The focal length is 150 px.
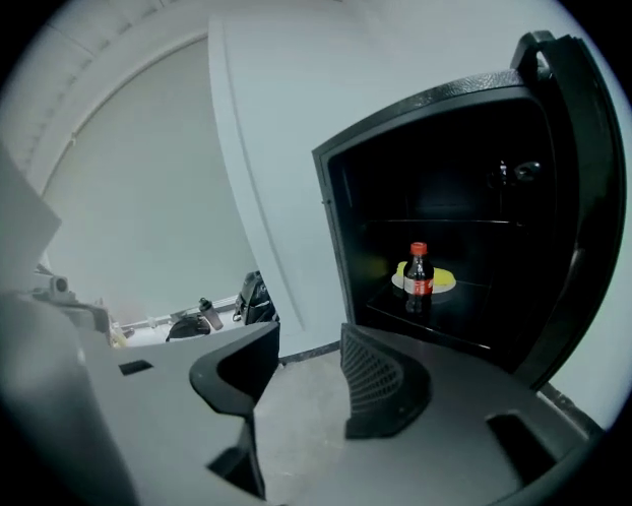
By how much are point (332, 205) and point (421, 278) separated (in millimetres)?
222

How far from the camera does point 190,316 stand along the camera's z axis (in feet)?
2.964

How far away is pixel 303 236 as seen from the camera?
27.74 inches

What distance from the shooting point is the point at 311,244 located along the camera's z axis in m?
0.721

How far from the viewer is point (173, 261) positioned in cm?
81.2

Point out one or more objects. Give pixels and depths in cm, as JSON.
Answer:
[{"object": "yellow dish", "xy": [441, 278], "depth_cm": 34.3}, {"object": "dark cola bottle", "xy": [418, 270], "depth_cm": 25.9}]

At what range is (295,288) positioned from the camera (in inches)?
30.26

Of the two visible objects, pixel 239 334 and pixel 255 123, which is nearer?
pixel 239 334

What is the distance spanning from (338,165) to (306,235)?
45.0cm

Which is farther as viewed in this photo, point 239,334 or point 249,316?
point 249,316

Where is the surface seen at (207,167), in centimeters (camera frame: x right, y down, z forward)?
(-63.8, -50.6, 71.9)

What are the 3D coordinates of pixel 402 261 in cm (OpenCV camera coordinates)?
(28.8, 2.9, 47.0)

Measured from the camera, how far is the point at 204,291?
2.998 ft

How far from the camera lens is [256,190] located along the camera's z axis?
2.026 feet

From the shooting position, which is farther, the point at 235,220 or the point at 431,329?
the point at 235,220

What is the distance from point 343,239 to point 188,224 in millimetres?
981

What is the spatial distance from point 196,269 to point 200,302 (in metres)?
0.219

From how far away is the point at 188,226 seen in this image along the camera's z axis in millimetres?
783
